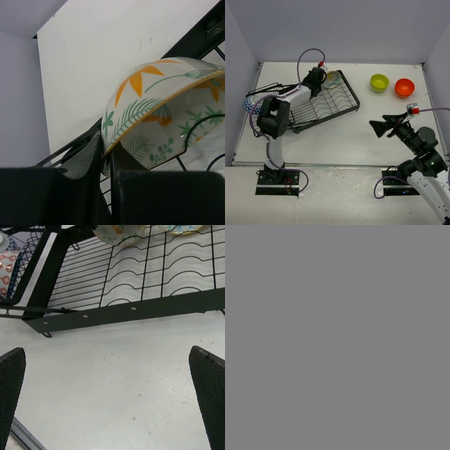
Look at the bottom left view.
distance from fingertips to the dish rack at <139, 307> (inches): 11.8
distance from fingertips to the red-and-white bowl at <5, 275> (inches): 16.5
